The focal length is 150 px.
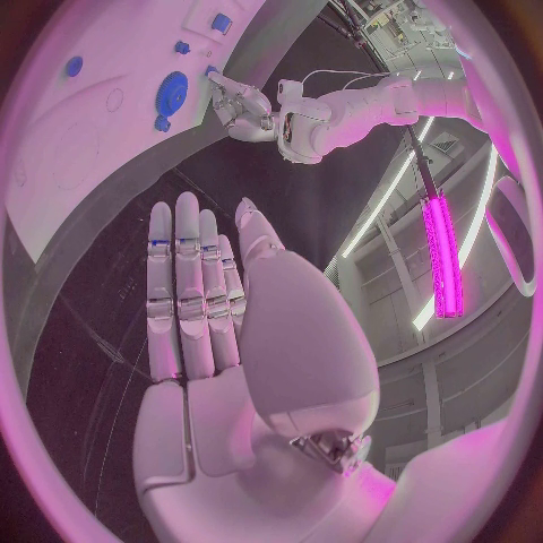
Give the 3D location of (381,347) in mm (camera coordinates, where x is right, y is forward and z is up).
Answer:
(1881, 1950, -999)

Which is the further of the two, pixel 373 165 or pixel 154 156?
pixel 373 165

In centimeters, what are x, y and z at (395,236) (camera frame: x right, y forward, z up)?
(250.3, 230.9, 53.4)

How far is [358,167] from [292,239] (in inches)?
29.00

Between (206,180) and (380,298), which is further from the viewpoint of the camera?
(380,298)

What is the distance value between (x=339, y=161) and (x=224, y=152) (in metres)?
0.83

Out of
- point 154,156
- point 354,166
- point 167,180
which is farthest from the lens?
point 354,166

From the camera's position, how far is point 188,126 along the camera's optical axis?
0.814 ft

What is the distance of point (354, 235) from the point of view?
2297 mm

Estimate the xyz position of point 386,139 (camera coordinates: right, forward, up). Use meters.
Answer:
(1.011, 0.862, 0.889)

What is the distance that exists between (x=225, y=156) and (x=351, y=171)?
37.23 inches

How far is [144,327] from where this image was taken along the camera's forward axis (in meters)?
0.53

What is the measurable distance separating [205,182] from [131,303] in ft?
2.44

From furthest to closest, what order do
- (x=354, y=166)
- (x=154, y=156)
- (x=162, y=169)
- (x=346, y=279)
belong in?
(x=346, y=279) > (x=354, y=166) > (x=162, y=169) > (x=154, y=156)

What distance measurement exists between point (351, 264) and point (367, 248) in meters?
0.41

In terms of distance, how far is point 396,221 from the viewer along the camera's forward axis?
2.35m

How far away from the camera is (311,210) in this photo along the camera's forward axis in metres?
1.15

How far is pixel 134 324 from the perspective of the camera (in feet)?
1.65

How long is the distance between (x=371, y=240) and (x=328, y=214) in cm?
192.0

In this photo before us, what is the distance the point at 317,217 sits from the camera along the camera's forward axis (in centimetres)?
119.0

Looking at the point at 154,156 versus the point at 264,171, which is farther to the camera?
the point at 264,171

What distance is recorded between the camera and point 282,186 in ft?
3.34

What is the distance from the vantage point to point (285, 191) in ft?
3.43
